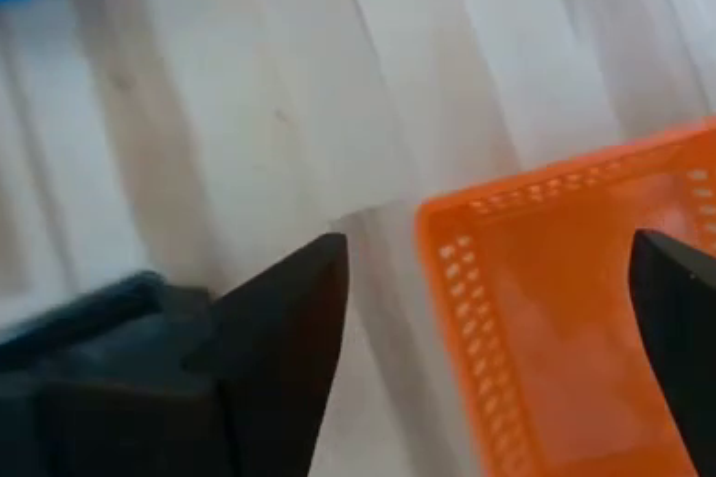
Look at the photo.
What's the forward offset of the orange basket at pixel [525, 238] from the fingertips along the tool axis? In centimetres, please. 12.3 cm
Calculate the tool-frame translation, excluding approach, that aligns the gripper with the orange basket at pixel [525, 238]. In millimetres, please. 26 mm right and 61 mm down
